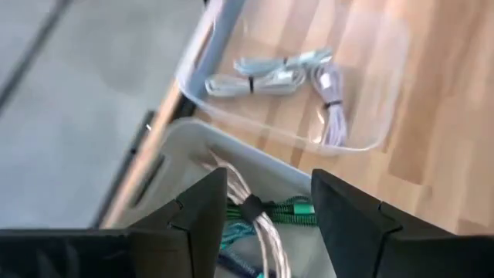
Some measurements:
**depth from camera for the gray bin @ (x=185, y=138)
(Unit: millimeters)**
I'd estimate 226 millimeters.

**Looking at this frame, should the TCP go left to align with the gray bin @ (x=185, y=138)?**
yes

